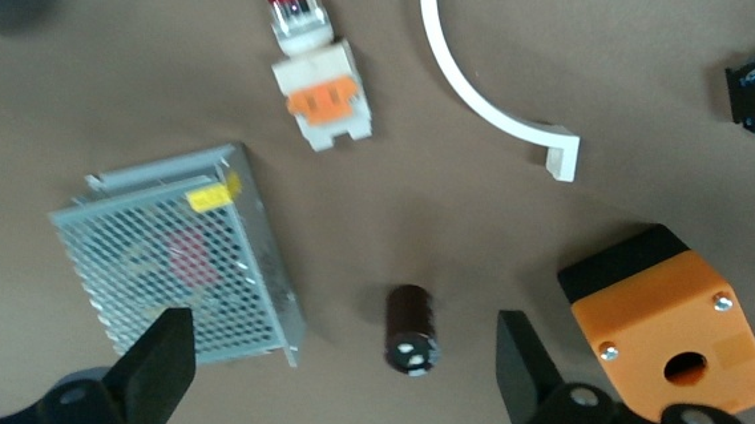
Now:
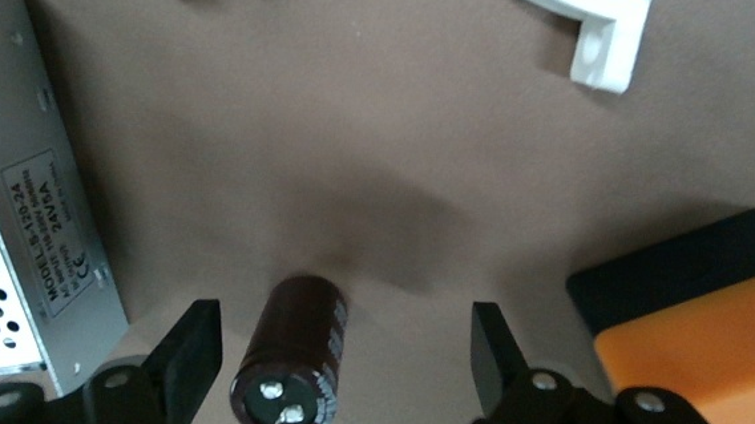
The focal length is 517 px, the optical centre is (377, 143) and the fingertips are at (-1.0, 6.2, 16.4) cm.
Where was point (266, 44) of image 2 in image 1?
[378, 165]
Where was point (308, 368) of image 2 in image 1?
[422, 334]
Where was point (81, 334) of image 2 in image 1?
[291, 329]
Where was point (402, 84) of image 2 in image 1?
[452, 179]
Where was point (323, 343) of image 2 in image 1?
[426, 321]
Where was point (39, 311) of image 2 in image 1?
[279, 319]
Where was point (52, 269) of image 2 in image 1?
[278, 297]
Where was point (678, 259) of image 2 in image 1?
[617, 257]
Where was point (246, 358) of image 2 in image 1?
[388, 333]
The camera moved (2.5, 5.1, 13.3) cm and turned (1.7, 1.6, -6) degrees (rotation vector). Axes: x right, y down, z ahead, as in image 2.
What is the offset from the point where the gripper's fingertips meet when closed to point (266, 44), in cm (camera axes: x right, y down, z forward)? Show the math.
In image 1: (378, 165)
Lens distortion: small
Without the rotation = (378, 165) rotated by (-1.7, -1.6, 6) degrees = (360, 180)
Parallax in y = 180 - 44 = 136 px
Pixels from centre = 180 - 143 = 37 px
Depth = (focal length · move down - pixels from centre · move ahead) / parallax = (517 · 5.1 - 37 · 13.3) / 136 = (2636.7 - 492.1) / 136 = 2144.6 / 136 = 15.8 cm
Right of the camera = (x - centre x) · depth / focal length = (266 - 377) · 15.8 / 517 = -3.4 cm
Down from the camera = (y - centre y) · depth / focal length = (44 - 143) · 15.8 / 517 = -3.0 cm
Offset = (right, down, depth) - fingertips = (-3.4, -3.0, 15.8) - (-1.0, 6.2, 16.4) = (-2.4, -9.2, -0.6) cm
Between the fingers? no
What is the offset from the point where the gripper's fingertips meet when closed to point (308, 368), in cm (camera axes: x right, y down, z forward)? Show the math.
In image 1: (422, 334)
Lens distortion: small
Without the rotation = (422, 334) rotated by (-1.7, -1.6, 6) degrees = (387, 354)
Parallax in x = 387 - 308 = 79 px
Pixels from centre = 387 - 377 = 10 px
Depth = (focal length · move right - pixels from centre · move ahead) / parallax = (517 · 2.5 - 10 · 13.3) / 79 = (1292.5 - 133) / 79 = 1159.5 / 79 = 14.7 cm
Right of the camera = (x - centre x) · depth / focal length = (308 - 377) · 14.7 / 517 = -2.0 cm
Down from the camera = (y - centre y) · depth / focal length = (368 - 143) · 14.7 / 517 = 6.4 cm
Offset = (right, down, depth) - fingertips = (-2.0, 6.4, 14.7) - (-1.0, 6.2, 16.4) = (-1.0, 0.2, -1.7) cm
Between the fingers? yes
